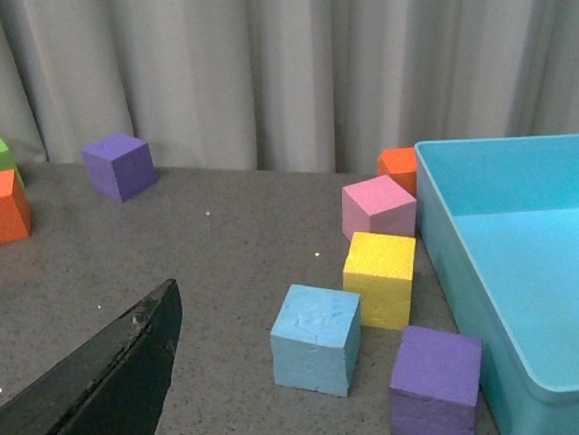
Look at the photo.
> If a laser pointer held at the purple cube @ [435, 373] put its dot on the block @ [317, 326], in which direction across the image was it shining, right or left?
Left.
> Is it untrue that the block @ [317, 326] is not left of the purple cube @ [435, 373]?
Yes.
